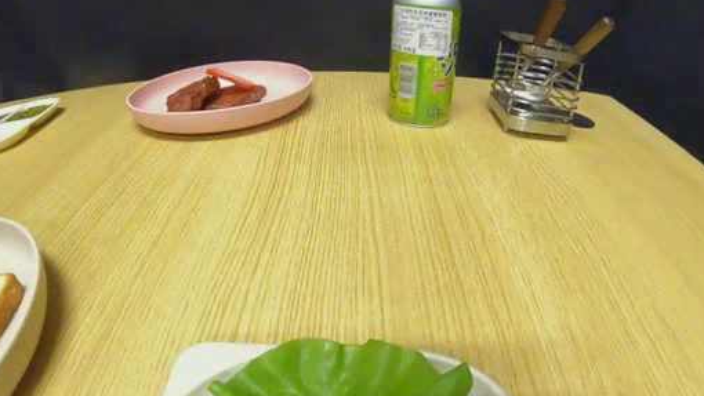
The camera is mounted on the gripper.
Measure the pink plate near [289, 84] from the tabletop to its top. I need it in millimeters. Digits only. 37
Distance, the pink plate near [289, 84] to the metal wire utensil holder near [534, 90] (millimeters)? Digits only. 279
